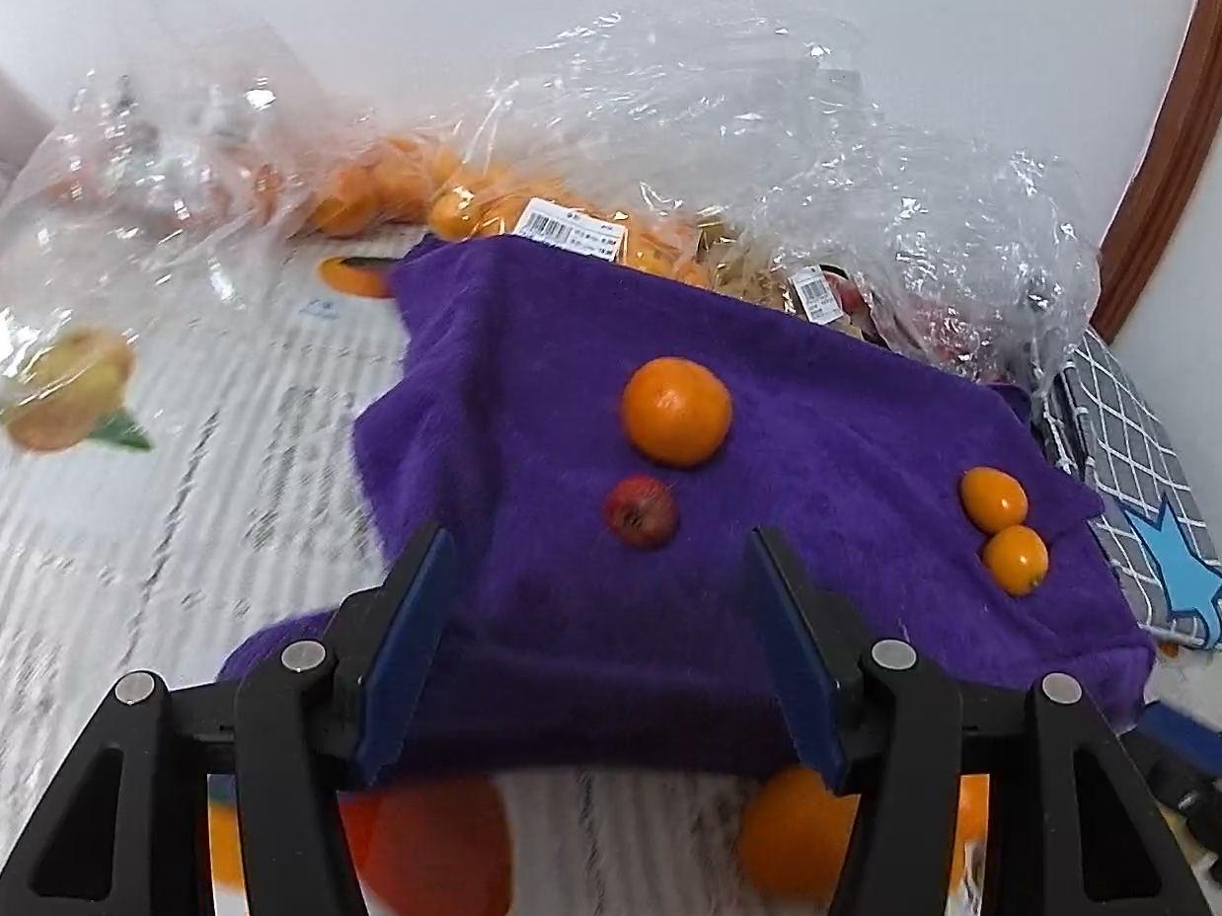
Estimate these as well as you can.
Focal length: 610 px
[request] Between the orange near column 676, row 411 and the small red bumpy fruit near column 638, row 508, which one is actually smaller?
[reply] the small red bumpy fruit
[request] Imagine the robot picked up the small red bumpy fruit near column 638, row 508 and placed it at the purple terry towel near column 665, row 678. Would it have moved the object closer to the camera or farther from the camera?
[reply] closer
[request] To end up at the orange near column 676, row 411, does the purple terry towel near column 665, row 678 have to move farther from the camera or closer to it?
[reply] farther
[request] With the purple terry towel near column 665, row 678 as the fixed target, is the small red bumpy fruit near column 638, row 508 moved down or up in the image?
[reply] down
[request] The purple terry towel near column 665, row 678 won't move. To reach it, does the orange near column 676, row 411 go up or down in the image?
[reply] down
